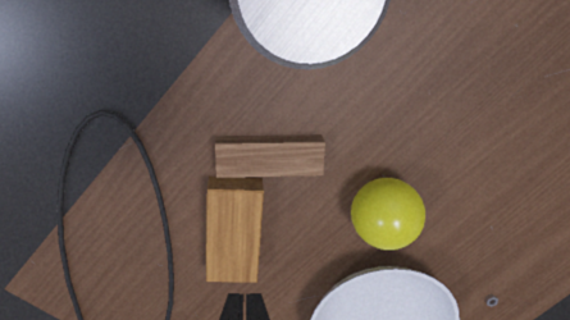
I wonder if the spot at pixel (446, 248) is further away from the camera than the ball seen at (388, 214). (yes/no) Yes
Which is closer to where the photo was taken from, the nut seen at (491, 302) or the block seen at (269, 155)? block
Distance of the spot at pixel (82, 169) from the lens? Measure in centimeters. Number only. 33.8
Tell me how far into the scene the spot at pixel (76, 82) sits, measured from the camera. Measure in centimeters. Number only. 31.0
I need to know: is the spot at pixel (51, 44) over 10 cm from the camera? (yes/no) Yes
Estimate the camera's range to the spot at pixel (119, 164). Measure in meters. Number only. 0.339
